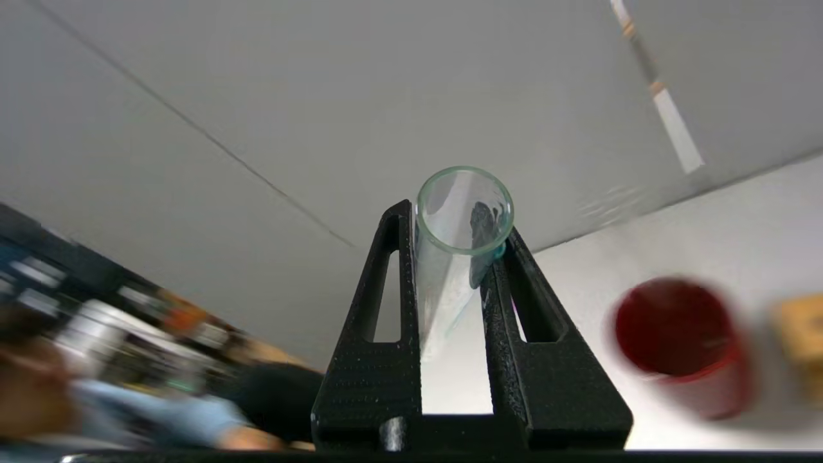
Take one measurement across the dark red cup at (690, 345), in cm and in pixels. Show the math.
Physical size: about 7.2 cm
Edges: (657, 382), (726, 307)
Apparent size = sqrt((726 - 657)^2 + (382 - 307)^2) = 102 px
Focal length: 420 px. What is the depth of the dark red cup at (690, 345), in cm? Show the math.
Depth = focal length * physical size / apparent size = 420 * 7.2 / 102 = 29.6 cm
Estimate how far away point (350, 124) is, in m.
0.441
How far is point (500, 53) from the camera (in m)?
0.358
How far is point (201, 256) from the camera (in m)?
0.687
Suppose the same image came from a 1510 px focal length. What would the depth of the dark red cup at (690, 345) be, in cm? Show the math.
Depth = focal length * physical size / apparent size = 1510 * 7.2 / 102 = 106.6 cm
